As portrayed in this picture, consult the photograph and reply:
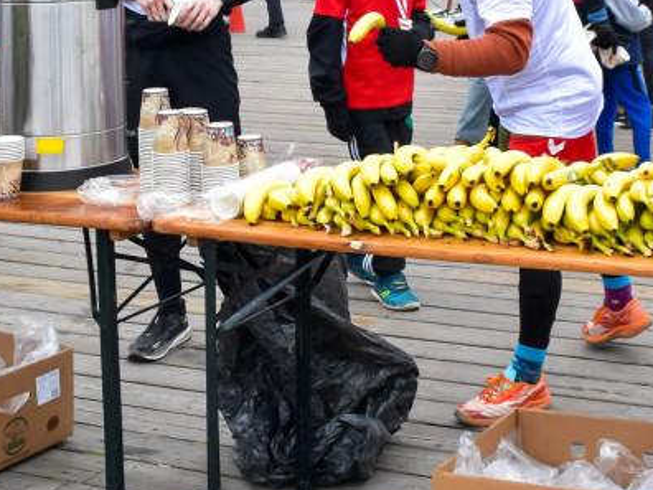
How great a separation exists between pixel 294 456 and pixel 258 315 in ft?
1.37

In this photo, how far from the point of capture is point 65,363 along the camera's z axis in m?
4.27

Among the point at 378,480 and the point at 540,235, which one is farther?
the point at 378,480

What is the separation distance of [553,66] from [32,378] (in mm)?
1753

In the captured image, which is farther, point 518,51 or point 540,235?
point 518,51

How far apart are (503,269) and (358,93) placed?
3.80 ft

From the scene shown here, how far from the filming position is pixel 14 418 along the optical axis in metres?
4.13

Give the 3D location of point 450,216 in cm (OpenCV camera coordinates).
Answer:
(27, -6, 319)

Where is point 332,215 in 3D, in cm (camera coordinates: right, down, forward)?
(1, -7, 324)

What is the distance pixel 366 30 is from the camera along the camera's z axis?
3.64m

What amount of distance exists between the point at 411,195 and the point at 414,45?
63 cm

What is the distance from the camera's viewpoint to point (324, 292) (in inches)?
161

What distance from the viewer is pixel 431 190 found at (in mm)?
3169

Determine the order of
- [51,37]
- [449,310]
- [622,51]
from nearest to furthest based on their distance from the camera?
[51,37]
[449,310]
[622,51]

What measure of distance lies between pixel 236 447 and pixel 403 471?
0.48m

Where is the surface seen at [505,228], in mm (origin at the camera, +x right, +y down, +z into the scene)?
(383, -37, 3130)

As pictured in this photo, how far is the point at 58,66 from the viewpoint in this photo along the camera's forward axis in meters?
3.71

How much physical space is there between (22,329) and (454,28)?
63.3 inches

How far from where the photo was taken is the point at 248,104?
34.8 feet

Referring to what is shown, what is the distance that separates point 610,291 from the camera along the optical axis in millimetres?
5172

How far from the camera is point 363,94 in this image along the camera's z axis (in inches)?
218

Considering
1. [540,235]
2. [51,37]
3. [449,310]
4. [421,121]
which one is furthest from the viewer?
[421,121]

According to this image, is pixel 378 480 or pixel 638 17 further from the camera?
pixel 638 17
